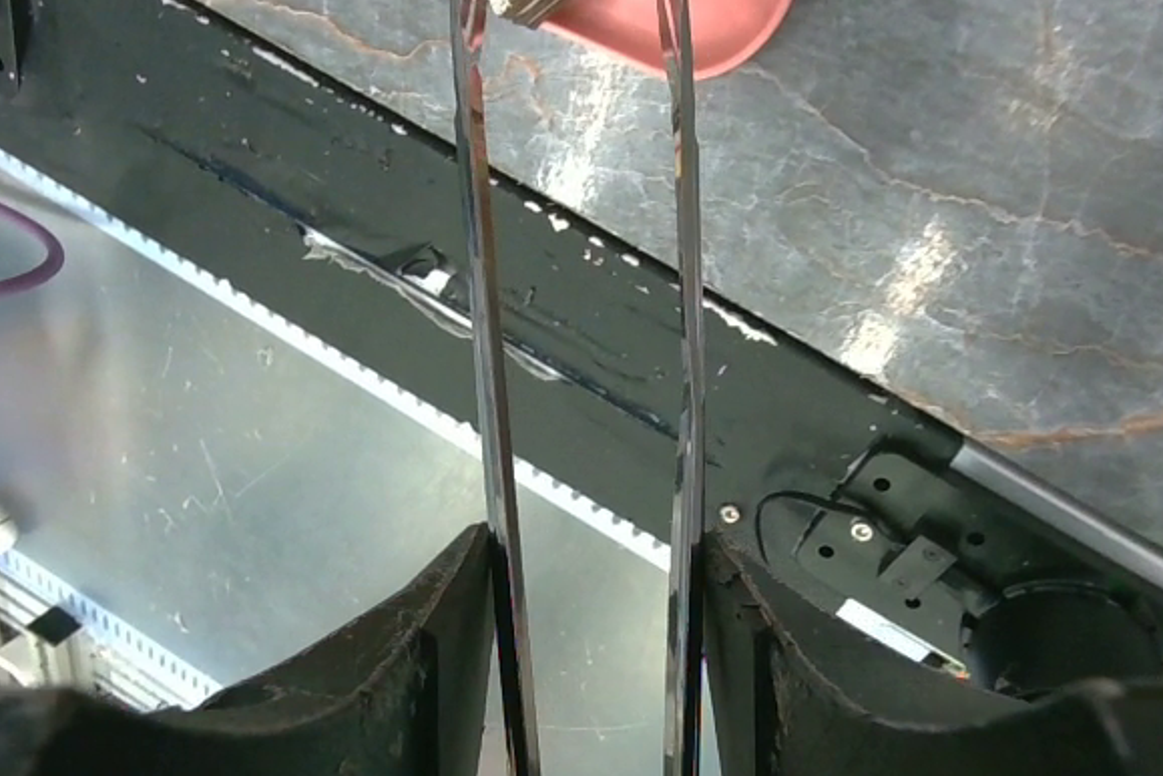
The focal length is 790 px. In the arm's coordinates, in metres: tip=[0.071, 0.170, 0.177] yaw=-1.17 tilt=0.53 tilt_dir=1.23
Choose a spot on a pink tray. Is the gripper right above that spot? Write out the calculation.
Pink tray: pixel (738, 3)
Going straight down, the gripper lands at: (783, 277)
Offset right in the image ≈ -0.022 m
Offset up in the image ≈ 0.087 m
Image right, in the arm's axes = (cos(yaw), sin(yaw)) = (cos(-1.17), sin(-1.17)) = (0.390, -0.921)
Image up, in the arm's axes = (-sin(yaw), cos(yaw)) = (0.921, 0.390)
Move = offset right * image right + offset up * image up = -0.022 * (0.390, -0.921) + 0.087 * (0.921, 0.390) = (0.072, 0.054) m
New position = tip + move = (0.071, 0.170) + (0.072, 0.054) = (0.143, 0.224) m
Distance to move = sqrt(0.072^2 + 0.054^2) = 0.090 m
Lined up (within 0.02 m)? 0.090 >= 0.02, so no
